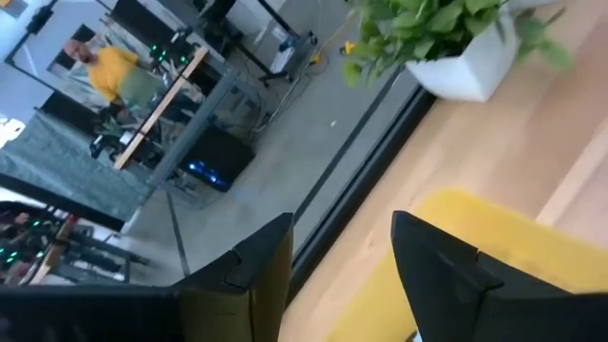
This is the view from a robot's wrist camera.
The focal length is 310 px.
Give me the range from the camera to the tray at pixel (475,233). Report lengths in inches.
8.4
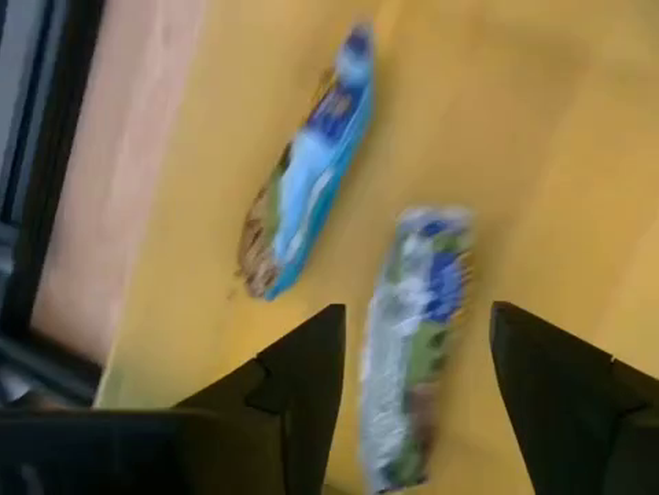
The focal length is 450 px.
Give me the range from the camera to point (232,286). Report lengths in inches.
8.9
